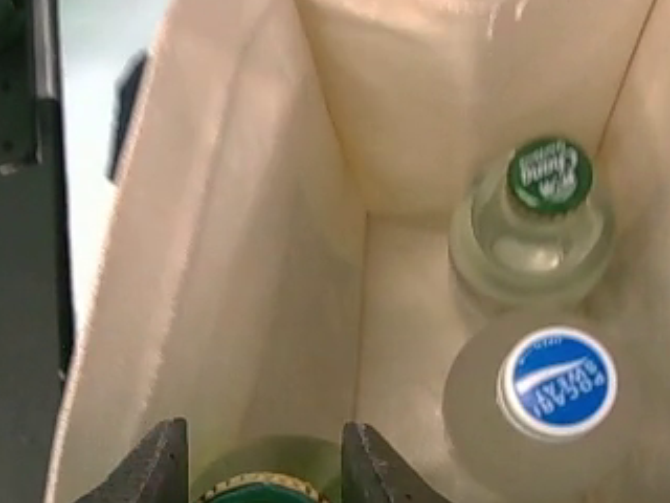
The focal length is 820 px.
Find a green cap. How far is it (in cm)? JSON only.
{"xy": [549, 172], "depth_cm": 26.6}
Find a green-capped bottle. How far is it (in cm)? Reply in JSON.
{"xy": [530, 229], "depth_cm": 27.9}
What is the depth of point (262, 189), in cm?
24.5
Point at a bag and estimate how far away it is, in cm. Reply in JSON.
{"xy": [354, 51], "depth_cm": 27.0}
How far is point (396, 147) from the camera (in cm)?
34.0
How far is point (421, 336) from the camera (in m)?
0.42
